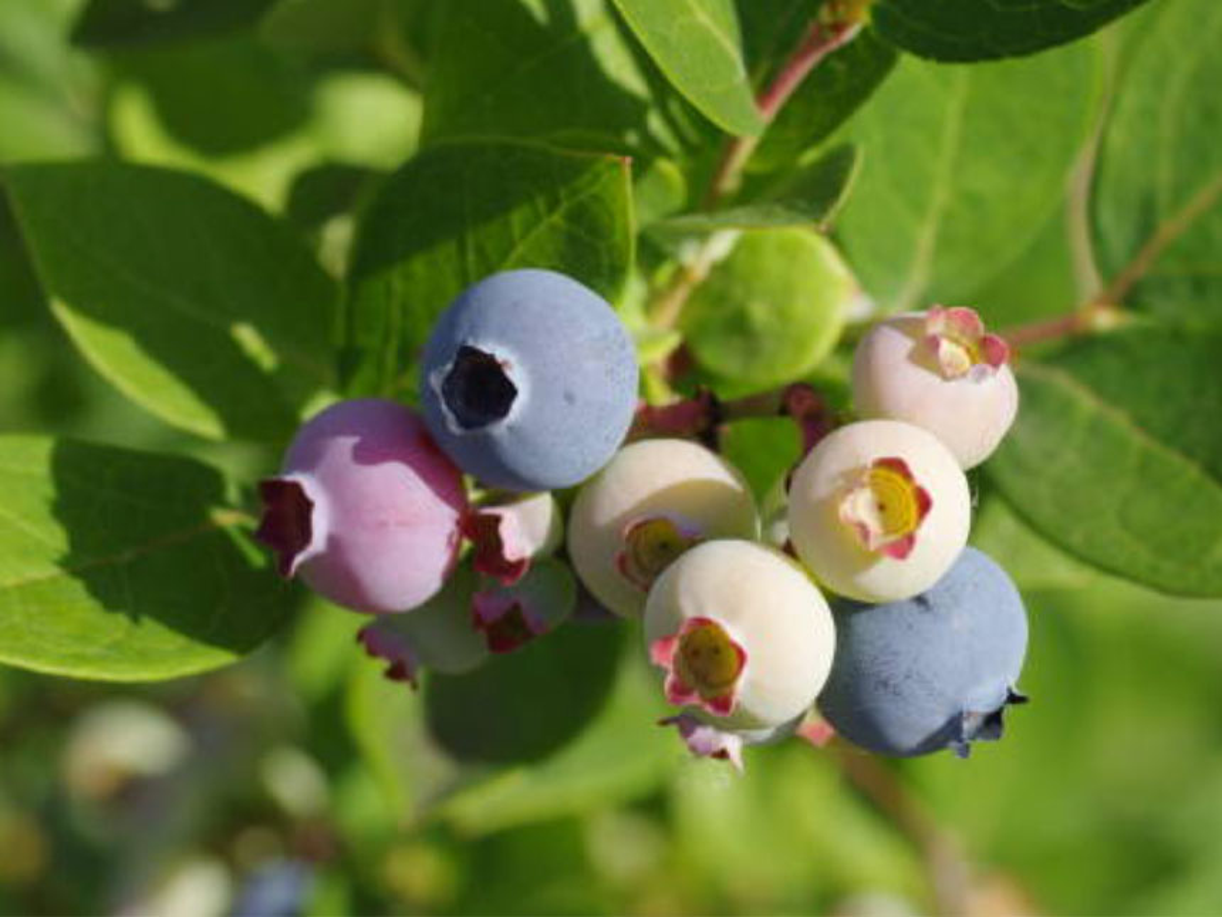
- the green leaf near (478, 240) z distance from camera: 7 in.
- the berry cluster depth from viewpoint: 7 in.
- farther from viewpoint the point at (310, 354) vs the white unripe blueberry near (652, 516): The point at (310, 354).
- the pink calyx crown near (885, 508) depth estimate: 6 in.
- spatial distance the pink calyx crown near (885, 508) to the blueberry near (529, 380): 1 in.
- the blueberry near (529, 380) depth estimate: 6 in.
